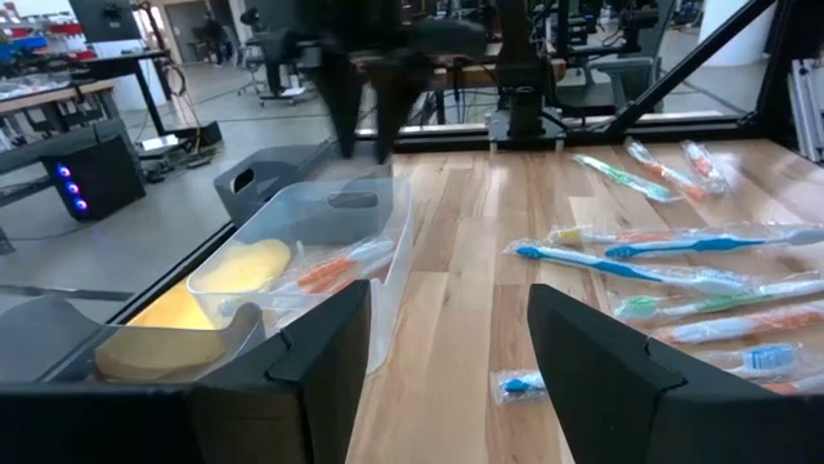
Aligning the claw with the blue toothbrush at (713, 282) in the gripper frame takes 23 cm right and 9 cm down.
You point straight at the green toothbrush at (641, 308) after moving 16 cm right and 11 cm down.
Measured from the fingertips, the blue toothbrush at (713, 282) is 32 cm away.
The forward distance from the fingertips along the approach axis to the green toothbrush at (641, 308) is 19 cm.
